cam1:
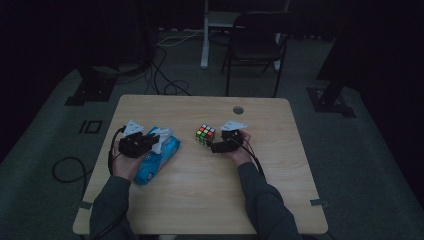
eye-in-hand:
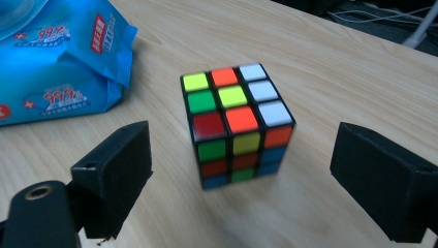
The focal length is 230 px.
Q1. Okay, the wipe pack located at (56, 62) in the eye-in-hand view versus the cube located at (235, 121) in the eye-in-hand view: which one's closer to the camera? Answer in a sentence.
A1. Of the wipe pack located at (56, 62) in the eye-in-hand view and the cube located at (235, 121) in the eye-in-hand view, nearest the camera position is the cube.

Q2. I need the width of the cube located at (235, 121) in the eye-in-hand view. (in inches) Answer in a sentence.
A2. To fit around the cube located at (235, 121) in the eye-in-hand view, the fingers should spread 2.1 inches.

